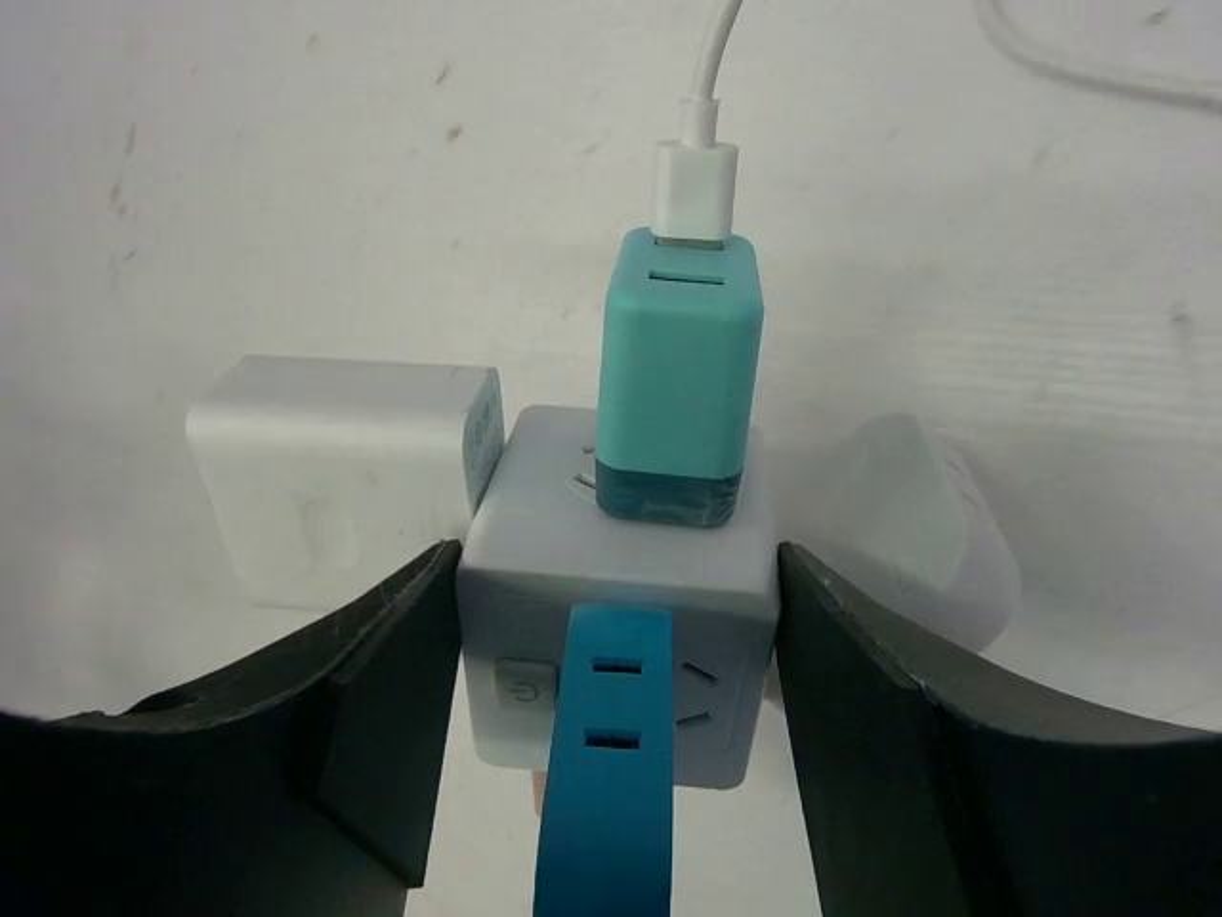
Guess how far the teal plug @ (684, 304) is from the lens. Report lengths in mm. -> That's 118 mm.
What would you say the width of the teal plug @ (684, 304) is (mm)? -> 25 mm, roughly.
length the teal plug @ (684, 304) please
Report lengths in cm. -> 4.9 cm, roughly.
